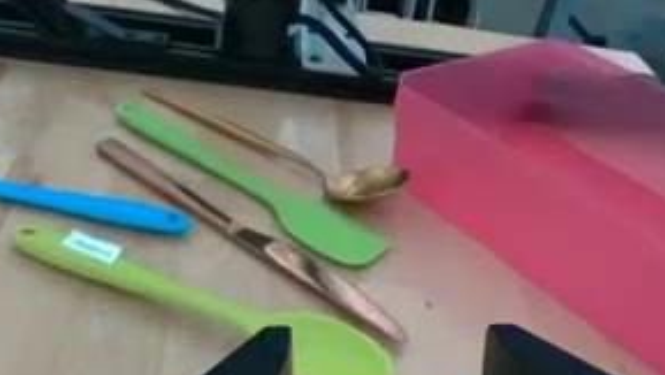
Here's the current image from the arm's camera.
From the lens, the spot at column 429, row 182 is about 18 in away.
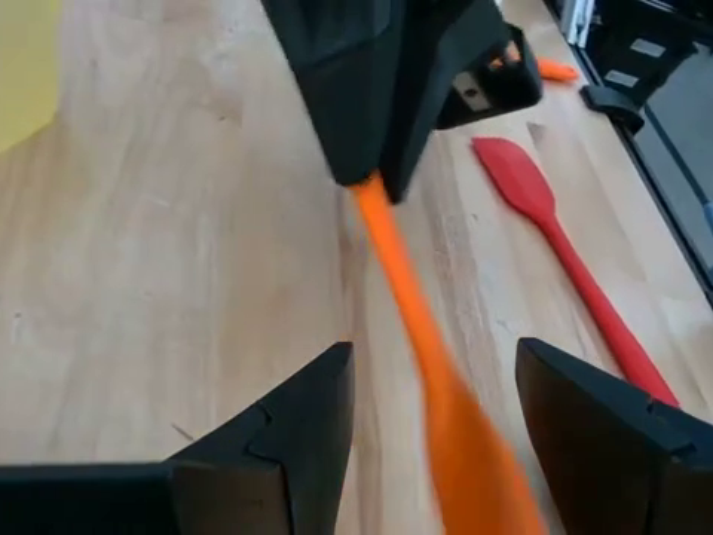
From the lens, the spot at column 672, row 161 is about 85 in away.
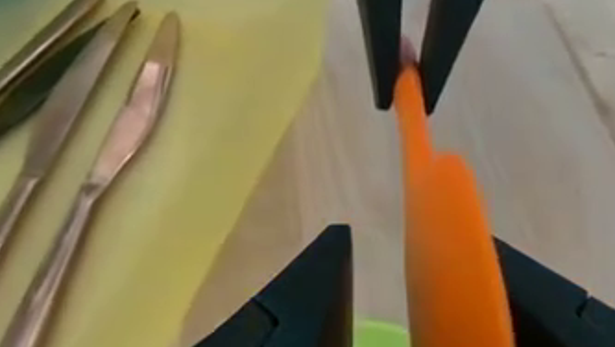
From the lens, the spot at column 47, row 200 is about 11 in away.
